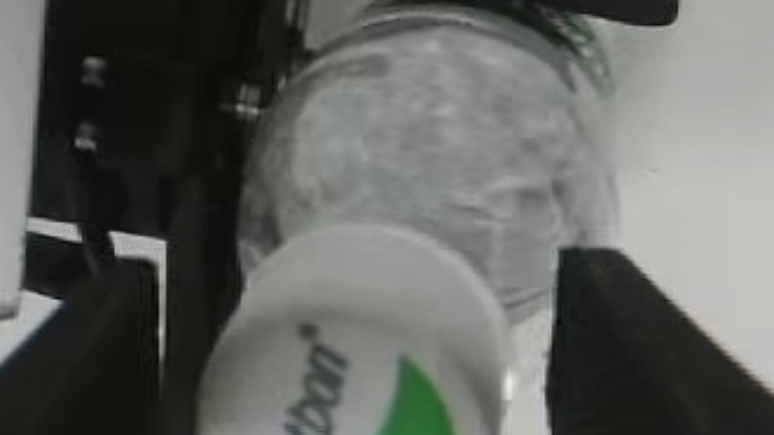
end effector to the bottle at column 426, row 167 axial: 1.6 inches.
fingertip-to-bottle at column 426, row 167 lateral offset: Right: 0.4 inches.
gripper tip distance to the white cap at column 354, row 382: 0.6 inches.
